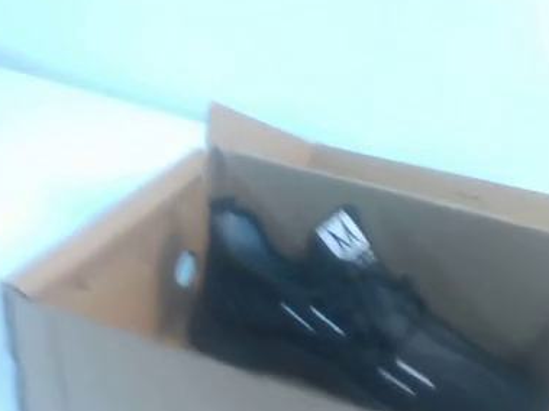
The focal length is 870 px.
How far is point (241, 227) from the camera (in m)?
0.603
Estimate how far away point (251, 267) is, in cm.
59.0
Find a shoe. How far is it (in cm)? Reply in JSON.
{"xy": [326, 320], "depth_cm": 56.7}
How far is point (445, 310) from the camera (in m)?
0.630
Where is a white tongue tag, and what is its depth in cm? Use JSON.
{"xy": [339, 233], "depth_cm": 57.6}
